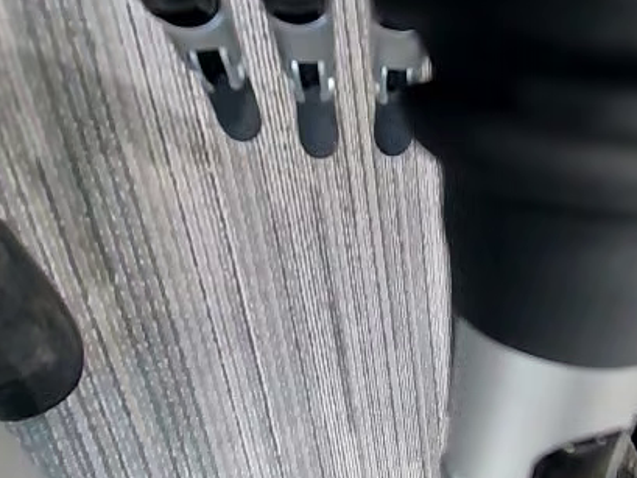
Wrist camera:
far object the point at x=447, y=186 vs the point at x=366, y=10: The point at x=366, y=10
the point at x=165, y=44 to the point at x=80, y=450 straight line: 0.272m
more distant of the point at x=323, y=287 / the point at x=80, y=450: The point at x=323, y=287
measured depth of the point at x=165, y=44: 0.346m
camera-to-point at x=285, y=309 distance: 0.410m
the point at x=158, y=323 depth estimate: 0.356m
the point at x=323, y=287 ↔ the point at x=447, y=186 distance: 0.365m
